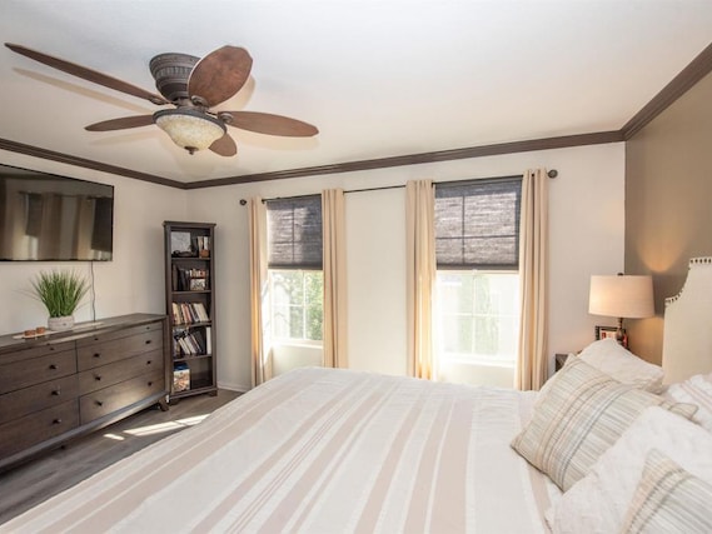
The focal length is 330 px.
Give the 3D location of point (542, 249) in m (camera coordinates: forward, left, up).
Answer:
(2.63, -1.53, 0.14)

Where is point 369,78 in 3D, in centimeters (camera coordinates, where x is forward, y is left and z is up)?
(178, -8, 102)

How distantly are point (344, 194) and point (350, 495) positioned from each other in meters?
2.74

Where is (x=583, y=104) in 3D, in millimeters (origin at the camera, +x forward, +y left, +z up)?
(2061, -1479, 1053)

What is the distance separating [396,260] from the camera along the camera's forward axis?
3.19 metres

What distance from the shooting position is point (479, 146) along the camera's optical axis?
111 inches

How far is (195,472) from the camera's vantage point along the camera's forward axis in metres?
1.20

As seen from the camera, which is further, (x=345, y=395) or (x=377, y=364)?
(x=377, y=364)

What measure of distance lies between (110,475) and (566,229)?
3.15 m

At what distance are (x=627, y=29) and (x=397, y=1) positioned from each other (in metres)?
1.03

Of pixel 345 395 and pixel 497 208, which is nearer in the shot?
pixel 345 395

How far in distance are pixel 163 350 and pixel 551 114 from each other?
3.98m

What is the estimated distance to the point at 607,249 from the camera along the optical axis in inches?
101

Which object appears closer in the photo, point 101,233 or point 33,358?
point 33,358

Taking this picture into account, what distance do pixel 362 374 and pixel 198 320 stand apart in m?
2.38

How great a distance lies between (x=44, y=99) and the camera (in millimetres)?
2047

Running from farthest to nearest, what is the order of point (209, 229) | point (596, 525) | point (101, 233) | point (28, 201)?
point (209, 229), point (101, 233), point (28, 201), point (596, 525)

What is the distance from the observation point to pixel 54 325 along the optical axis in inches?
111

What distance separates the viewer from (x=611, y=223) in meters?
2.55

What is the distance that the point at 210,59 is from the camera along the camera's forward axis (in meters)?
1.15

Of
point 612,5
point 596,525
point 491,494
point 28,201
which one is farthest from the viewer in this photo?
point 28,201

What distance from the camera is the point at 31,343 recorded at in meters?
2.44

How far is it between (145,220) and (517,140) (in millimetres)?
3895
